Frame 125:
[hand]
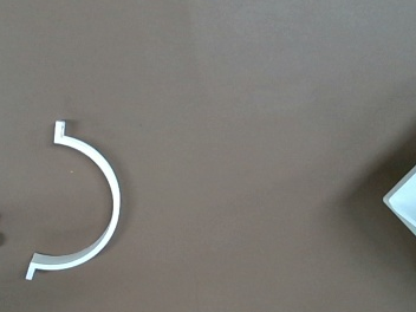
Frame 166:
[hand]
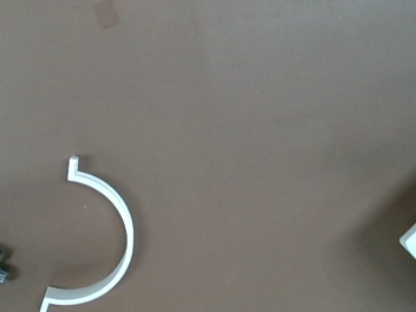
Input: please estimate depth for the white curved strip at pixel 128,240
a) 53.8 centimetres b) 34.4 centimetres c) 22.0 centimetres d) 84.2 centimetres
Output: a
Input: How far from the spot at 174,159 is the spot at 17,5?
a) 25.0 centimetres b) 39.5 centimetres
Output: a
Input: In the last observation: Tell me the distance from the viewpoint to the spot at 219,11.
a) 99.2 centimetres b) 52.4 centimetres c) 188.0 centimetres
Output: b
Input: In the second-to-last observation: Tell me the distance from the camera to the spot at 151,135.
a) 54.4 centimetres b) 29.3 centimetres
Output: a
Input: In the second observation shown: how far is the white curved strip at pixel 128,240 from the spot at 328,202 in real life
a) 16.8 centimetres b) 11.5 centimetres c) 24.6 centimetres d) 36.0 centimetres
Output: c
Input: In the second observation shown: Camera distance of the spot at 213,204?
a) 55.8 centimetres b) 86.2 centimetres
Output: a
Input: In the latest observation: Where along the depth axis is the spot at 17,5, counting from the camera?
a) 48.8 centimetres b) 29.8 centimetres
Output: a
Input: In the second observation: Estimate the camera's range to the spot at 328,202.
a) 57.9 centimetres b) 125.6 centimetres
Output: a
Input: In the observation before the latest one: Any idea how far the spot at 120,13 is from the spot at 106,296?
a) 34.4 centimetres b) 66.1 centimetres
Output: a
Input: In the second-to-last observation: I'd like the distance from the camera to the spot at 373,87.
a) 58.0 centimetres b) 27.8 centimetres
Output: a
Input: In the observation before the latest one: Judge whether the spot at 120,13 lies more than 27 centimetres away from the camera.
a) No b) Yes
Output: b
